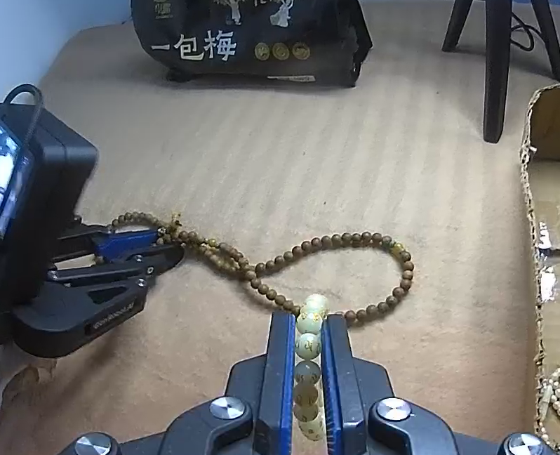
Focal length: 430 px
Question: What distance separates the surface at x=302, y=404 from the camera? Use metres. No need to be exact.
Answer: Close to 0.12 m.

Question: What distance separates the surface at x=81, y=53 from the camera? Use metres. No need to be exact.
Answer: Close to 0.57 m.

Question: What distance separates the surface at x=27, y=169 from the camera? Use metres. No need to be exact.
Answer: Close to 0.16 m.

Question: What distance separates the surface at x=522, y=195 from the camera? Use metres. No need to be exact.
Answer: Close to 0.26 m.

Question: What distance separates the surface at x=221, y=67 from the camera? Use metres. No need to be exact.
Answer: Close to 0.40 m.

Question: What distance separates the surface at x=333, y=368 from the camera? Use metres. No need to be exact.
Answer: Close to 0.10 m.

